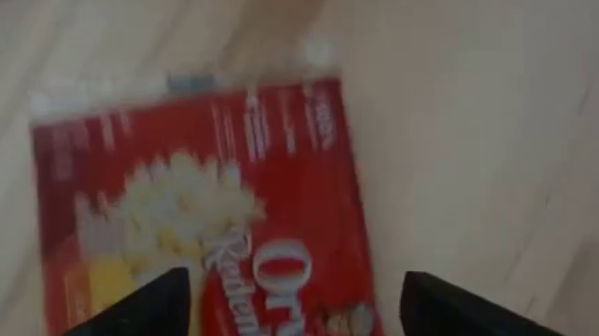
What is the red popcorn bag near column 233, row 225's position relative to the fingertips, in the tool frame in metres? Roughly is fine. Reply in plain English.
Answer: Relative to the jaws and in their own frame, the red popcorn bag near column 233, row 225 is 0.02 metres left, 0.00 metres up and 0.03 metres forward.
